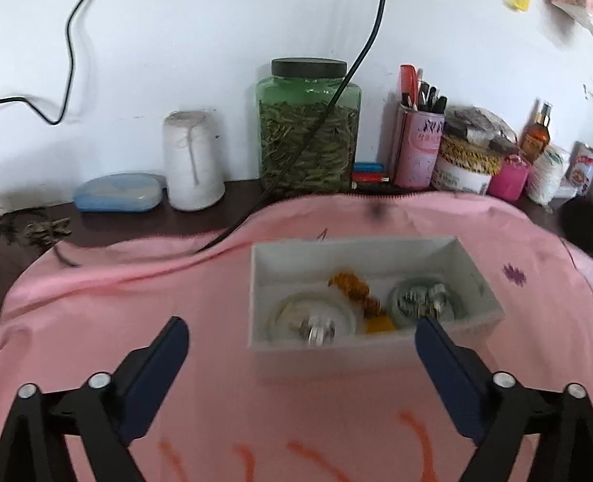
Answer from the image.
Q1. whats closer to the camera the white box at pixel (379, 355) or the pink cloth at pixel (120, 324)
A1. The white box.

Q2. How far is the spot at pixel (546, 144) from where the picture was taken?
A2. 382 mm.

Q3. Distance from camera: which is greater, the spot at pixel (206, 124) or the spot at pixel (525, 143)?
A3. The spot at pixel (525, 143).

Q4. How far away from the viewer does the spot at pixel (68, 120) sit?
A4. 302 mm.

